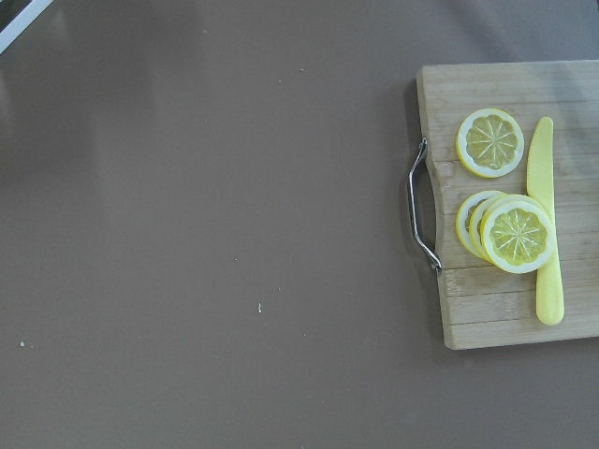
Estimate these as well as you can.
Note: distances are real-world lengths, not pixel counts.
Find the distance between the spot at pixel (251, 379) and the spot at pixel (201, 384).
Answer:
They're about 3.9 cm apart.
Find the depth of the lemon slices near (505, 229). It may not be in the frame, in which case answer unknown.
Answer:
34.3 cm.
